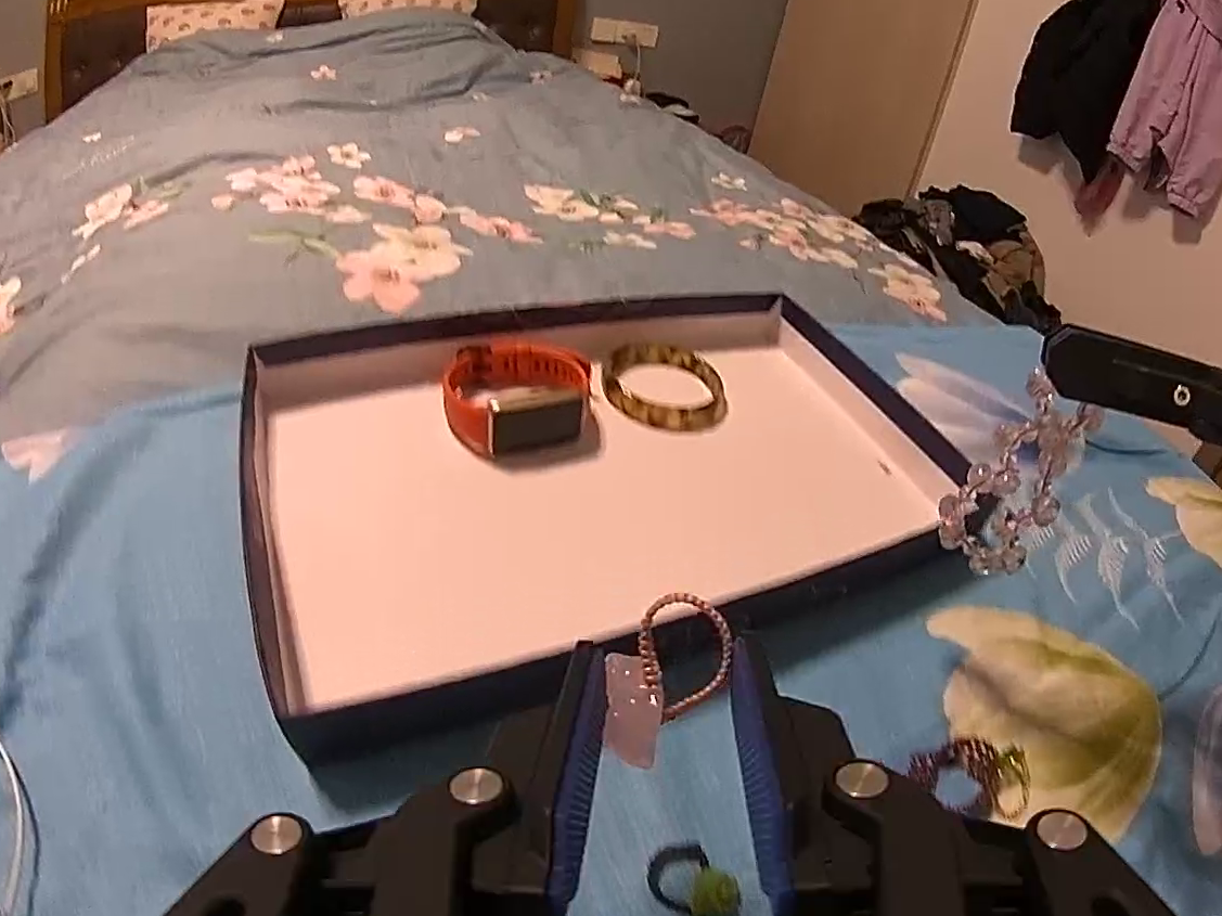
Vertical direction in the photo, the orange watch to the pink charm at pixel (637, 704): down.
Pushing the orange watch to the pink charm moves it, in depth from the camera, closer
